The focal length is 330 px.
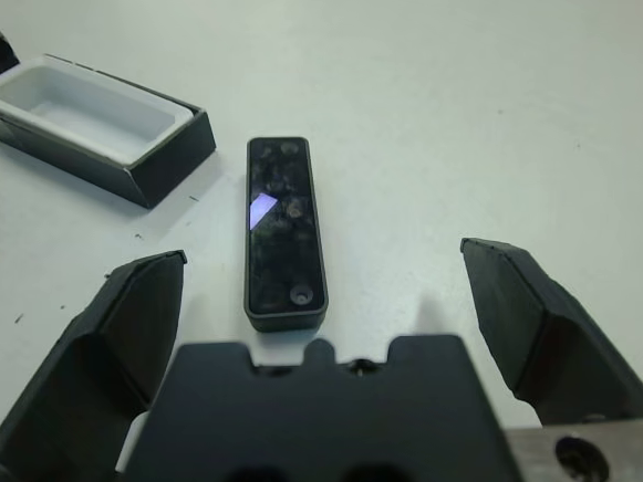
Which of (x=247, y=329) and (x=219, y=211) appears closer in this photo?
(x=247, y=329)

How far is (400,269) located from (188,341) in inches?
3.49

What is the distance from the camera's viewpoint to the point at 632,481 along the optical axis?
0.129 ft

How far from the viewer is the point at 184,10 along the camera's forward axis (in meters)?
0.275

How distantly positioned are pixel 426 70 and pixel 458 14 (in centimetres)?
11.1

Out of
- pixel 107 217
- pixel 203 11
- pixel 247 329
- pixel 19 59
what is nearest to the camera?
pixel 247 329

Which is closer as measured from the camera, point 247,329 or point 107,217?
point 247,329

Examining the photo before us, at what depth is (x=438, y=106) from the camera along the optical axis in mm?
215

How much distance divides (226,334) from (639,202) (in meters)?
0.222

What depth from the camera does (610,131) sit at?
0.696 feet

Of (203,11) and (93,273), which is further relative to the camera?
(203,11)

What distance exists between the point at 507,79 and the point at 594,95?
0.065 metres

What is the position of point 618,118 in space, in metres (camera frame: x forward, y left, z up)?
(0.222, -0.202, 0.084)

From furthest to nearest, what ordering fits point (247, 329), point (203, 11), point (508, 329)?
point (203, 11)
point (247, 329)
point (508, 329)

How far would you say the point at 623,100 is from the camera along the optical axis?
0.237 metres

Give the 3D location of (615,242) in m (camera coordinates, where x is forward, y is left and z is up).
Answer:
(0.156, -0.144, -0.001)

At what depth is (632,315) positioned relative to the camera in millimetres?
133

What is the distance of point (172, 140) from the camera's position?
148 millimetres

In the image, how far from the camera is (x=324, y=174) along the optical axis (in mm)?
173

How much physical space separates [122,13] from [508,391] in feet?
1.165

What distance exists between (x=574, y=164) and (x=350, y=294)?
0.161 metres

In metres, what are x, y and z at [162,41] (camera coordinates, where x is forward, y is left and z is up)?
(0.244, 0.112, 0.141)

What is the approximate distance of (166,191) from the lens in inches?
6.14
